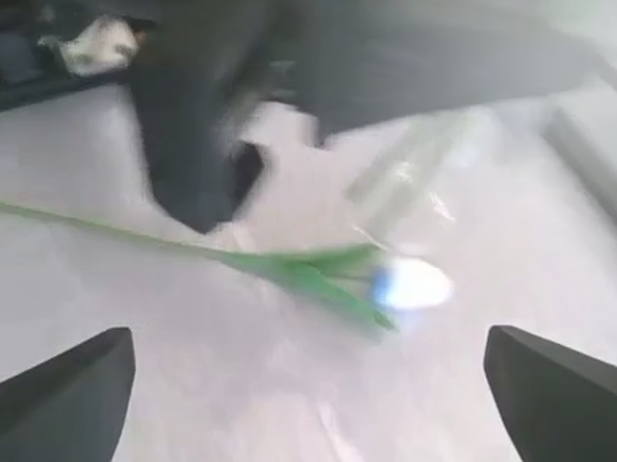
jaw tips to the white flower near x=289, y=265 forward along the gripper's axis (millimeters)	236
